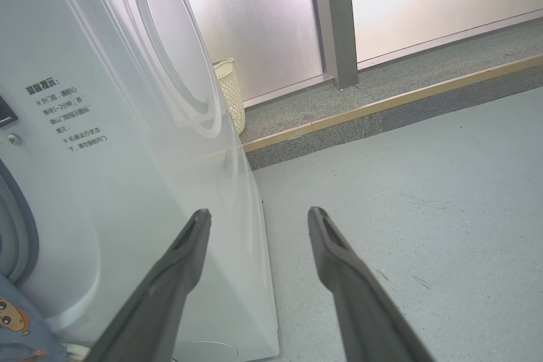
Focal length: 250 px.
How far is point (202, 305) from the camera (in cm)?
29.0
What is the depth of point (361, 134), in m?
0.88
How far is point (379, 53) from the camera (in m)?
1.02
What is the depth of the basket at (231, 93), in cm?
84.7
